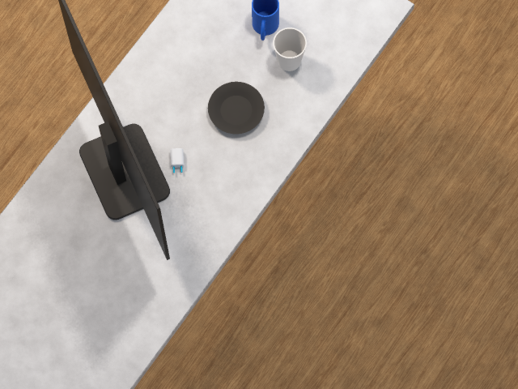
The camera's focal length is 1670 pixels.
Question: Is the camera closer to point (48,135) than to point (103,97)? Answer yes or no.
Answer: no

Question: the camera and the monitor at (116,150) more than 6 metres apart? Answer yes or no.
Answer: no

Question: how far away is the plug at (176,159) from the monitor at (116,150)
Answer in metres. Tell me briefly.
Answer: 0.25 metres or so.

Question: Is point (437,365) at a shallower depth than the plug at (176,159)? Answer yes or no.
Answer: no

Question: Need the closer of the cup at (289,48) and point (348,305) to the camera. Tell me briefly.
Answer: I'd say the cup at (289,48).

Question: nearer the camera? point (377,180) or point (93,94)
Tell me briefly.
Answer: Should be point (93,94).

